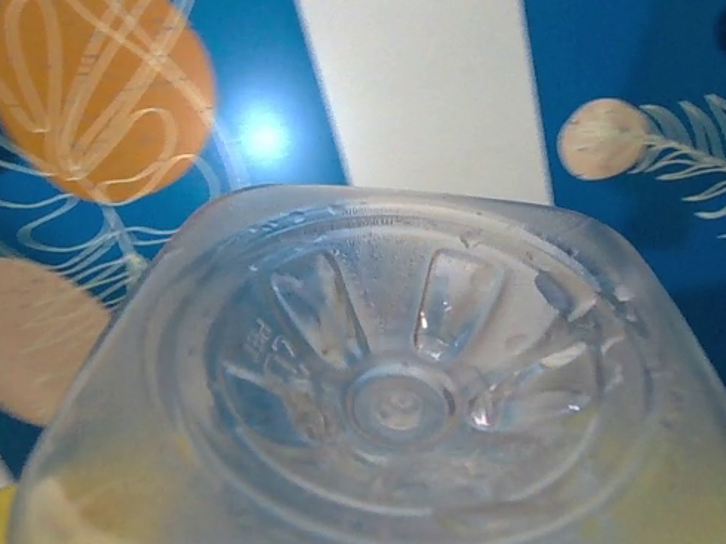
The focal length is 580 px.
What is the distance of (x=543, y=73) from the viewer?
329 millimetres

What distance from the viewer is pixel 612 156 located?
1.130ft

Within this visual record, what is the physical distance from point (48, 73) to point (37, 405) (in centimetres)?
30.0

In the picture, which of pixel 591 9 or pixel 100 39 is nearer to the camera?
pixel 591 9

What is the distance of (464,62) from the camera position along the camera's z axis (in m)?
0.333

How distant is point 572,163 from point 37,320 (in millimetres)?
425

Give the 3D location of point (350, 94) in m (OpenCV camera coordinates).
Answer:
(-0.008, -0.109, 0.352)

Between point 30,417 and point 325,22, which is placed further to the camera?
point 30,417

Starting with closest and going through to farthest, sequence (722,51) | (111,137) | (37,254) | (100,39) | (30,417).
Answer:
(722,51), (100,39), (111,137), (37,254), (30,417)

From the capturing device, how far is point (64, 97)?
38.2 centimetres

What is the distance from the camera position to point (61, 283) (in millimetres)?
455

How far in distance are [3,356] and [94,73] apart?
0.895 feet

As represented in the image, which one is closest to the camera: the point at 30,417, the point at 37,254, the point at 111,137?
the point at 111,137

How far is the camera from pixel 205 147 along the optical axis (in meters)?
0.383

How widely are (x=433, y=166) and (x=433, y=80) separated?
0.175 ft

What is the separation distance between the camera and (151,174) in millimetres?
399

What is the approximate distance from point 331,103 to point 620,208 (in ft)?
0.628

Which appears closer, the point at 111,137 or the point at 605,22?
the point at 605,22

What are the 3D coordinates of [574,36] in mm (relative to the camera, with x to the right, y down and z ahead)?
(119, -132, 317)

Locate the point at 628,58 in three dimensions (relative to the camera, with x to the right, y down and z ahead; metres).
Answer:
(0.150, -0.120, 0.318)

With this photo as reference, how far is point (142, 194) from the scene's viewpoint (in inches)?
16.04

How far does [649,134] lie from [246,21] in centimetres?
24.8

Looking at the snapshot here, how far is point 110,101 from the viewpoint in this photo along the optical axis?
379 millimetres
